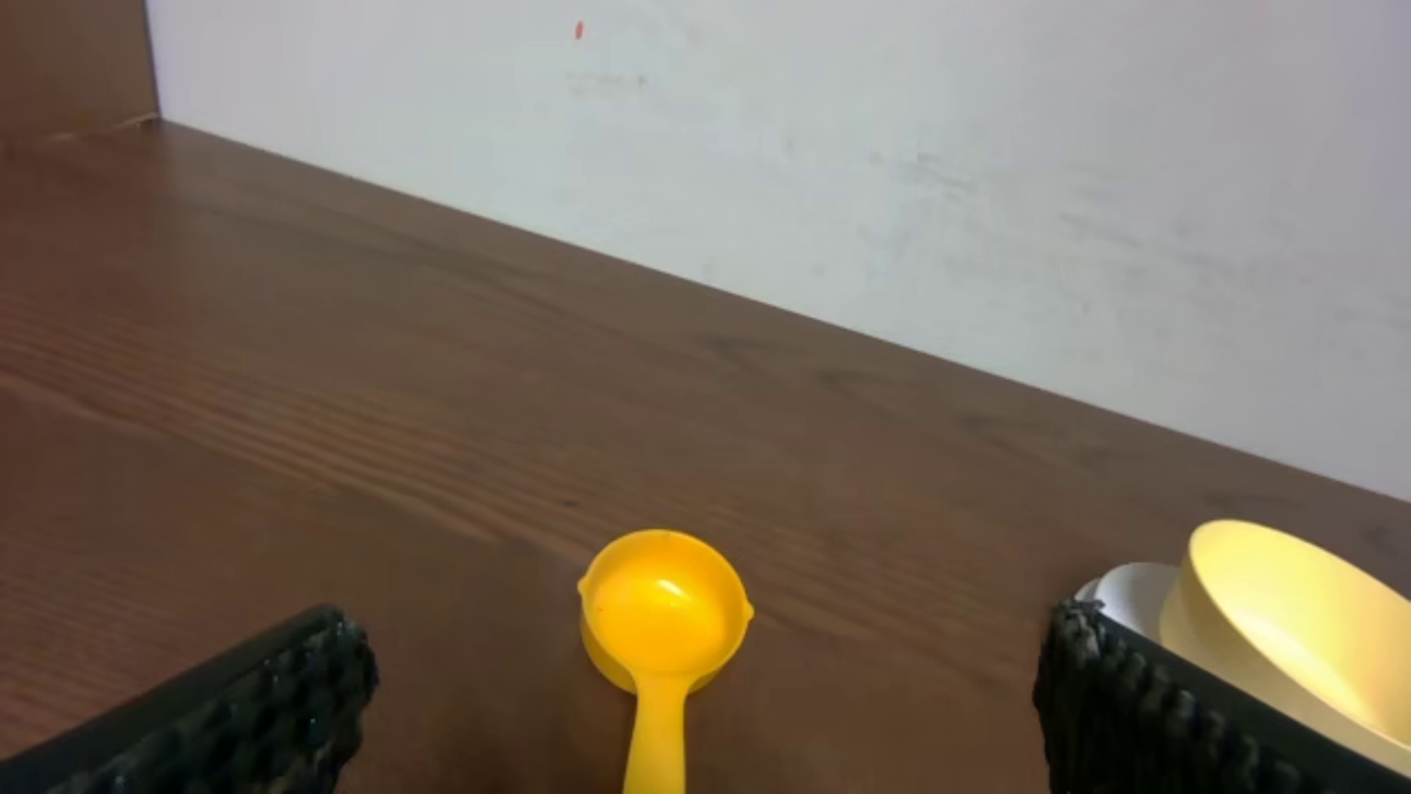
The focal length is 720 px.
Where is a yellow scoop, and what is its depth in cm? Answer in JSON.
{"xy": [669, 614], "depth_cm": 30.4}
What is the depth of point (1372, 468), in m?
0.616
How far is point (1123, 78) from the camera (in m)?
0.496
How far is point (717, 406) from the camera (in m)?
0.454
